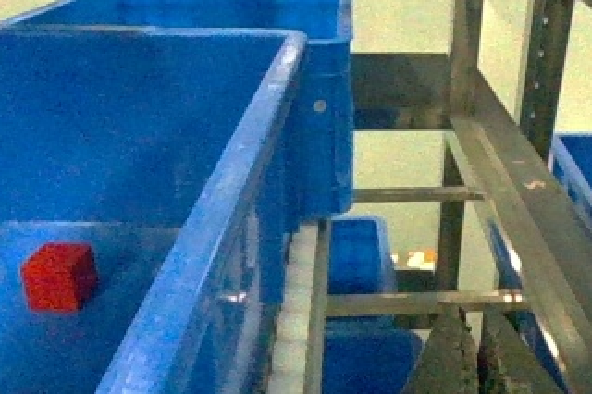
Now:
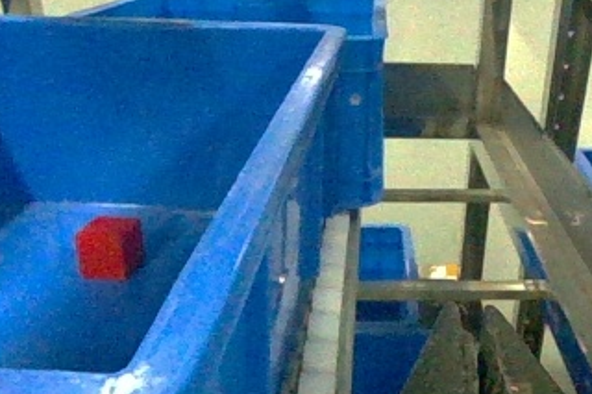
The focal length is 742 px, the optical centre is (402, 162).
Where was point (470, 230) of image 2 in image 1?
[447, 217]
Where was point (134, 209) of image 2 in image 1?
[87, 229]
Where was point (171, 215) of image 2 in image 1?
[128, 233]
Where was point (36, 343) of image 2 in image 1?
out of view
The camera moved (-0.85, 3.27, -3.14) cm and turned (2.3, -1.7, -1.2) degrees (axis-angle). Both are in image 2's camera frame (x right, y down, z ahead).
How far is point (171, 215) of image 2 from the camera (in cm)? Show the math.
In image 1: (128, 233)
Lens distortion: small
Without the rotation = (128, 233) rotated by (-2.3, 1.7, 1.2) degrees = (150, 257)
Disparity in y = 257 - 215 = 42 px
Pixels from centre = 257 - 162 = 95 px
Depth = (focal length · move down - pixels from centre · move ahead) / disparity = (742 · 3.27 - 95 · (-3.14)) / 42 = (2426.34 - (-298.3)) / 42 = 2724.64 / 42 = 64.9 cm
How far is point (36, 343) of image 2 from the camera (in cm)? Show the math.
In image 1: out of view, so can't triangulate
Depth by eye ≈ 47.8 cm
